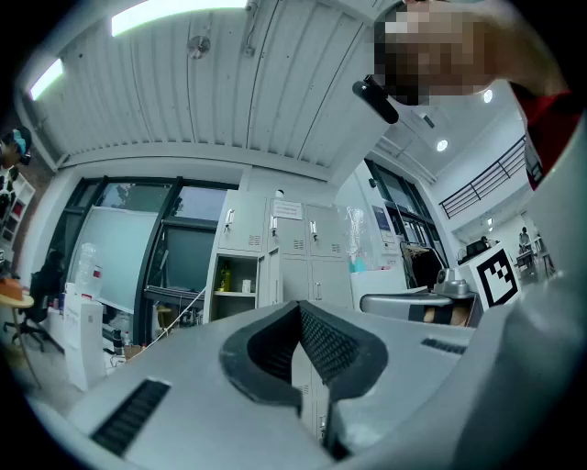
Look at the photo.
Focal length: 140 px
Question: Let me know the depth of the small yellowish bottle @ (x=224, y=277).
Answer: 81.3 centimetres

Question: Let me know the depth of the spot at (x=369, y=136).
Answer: 129.3 centimetres

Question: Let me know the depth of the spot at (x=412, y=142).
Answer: 323.4 centimetres

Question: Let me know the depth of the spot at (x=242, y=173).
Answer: 171.4 centimetres

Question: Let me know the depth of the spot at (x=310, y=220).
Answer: 104.3 centimetres

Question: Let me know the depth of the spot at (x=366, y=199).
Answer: 218.5 centimetres

